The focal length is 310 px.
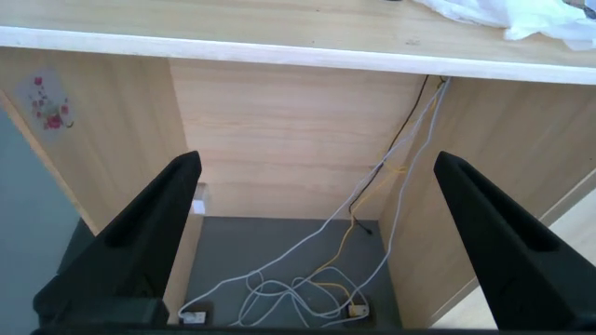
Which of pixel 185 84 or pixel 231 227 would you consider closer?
pixel 185 84

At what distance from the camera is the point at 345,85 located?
83.8cm

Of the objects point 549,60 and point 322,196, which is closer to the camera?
point 549,60

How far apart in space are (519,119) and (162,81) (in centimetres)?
79.1

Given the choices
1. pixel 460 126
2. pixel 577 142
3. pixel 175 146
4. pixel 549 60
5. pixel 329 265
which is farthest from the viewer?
pixel 329 265

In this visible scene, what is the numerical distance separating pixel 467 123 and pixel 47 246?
148.9 centimetres

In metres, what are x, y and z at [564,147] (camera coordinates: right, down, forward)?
(0.431, -0.050, 0.489)

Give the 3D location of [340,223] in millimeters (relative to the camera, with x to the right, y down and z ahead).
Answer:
(175, 192, 1254)

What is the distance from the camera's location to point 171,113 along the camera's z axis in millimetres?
828

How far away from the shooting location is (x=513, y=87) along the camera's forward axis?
0.596m

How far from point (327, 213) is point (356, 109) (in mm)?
510

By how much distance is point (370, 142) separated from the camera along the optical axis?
0.990 meters

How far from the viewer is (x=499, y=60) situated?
28.6cm

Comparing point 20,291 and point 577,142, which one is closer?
point 577,142

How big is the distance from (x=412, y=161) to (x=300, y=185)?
1.306 feet

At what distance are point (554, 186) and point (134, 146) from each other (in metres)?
0.782

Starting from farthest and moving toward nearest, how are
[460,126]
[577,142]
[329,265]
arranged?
[329,265] > [460,126] > [577,142]

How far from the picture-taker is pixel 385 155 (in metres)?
1.028

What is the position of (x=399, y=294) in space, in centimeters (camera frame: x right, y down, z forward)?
(35.9, 41.1, 107.1)

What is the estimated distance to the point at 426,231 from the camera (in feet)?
2.945

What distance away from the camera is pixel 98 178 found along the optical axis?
0.527 meters

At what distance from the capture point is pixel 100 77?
1.650 ft

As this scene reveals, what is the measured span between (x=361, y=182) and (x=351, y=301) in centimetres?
42.0
